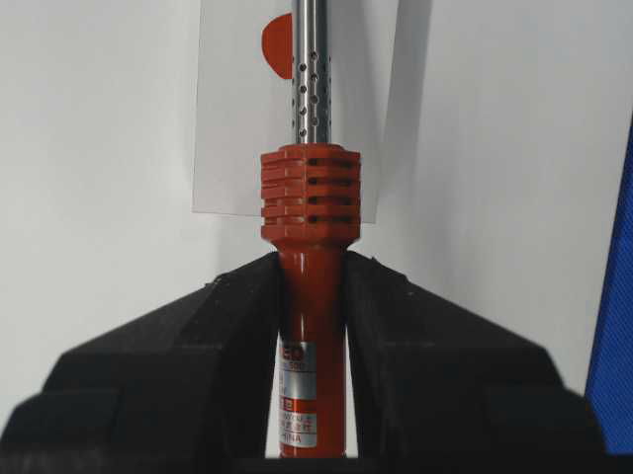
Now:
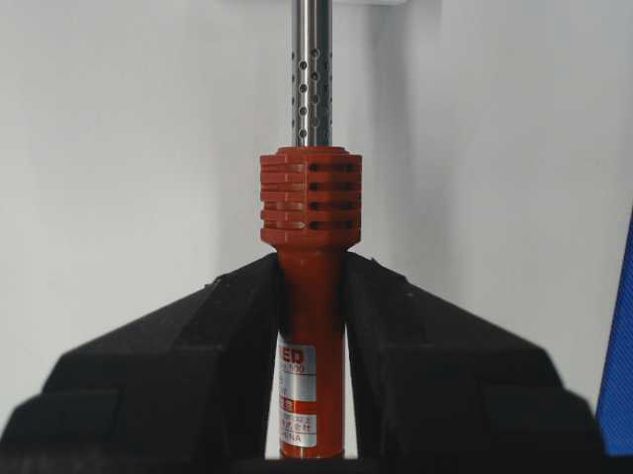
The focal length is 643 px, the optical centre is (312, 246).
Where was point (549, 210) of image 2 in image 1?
hidden
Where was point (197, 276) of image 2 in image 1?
hidden
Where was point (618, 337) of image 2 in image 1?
out of view
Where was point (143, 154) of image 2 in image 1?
hidden
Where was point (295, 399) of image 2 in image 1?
moved
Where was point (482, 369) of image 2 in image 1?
on the gripper
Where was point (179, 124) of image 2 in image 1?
hidden
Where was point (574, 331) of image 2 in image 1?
out of view
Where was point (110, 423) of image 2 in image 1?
on the gripper
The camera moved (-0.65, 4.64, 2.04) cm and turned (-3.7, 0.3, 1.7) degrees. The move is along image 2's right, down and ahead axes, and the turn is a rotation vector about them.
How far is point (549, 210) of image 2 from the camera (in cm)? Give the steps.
In image 1: hidden, so can't triangulate
Estimated depth ~ 21.7 cm
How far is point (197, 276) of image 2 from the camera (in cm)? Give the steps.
In image 1: hidden, so can't triangulate
Estimated depth ~ 21.0 cm
